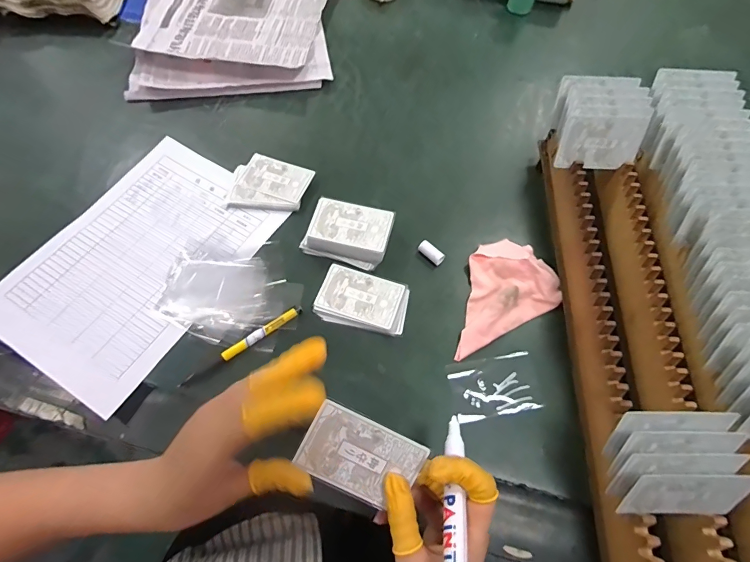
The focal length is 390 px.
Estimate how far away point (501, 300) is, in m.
0.414
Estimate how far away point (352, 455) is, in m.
0.279
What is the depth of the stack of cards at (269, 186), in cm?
48.5
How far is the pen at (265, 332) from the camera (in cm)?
40.3
